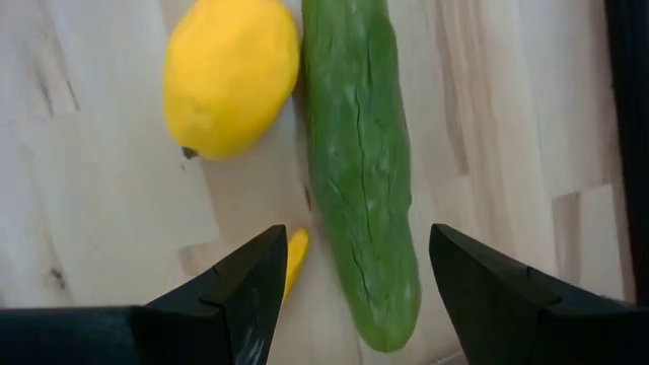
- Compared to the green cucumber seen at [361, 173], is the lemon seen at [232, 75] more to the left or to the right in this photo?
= left
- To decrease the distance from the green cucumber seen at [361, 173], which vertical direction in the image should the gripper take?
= up
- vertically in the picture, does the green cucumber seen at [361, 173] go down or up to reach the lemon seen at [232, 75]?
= up
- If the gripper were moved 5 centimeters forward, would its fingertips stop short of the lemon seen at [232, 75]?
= nope
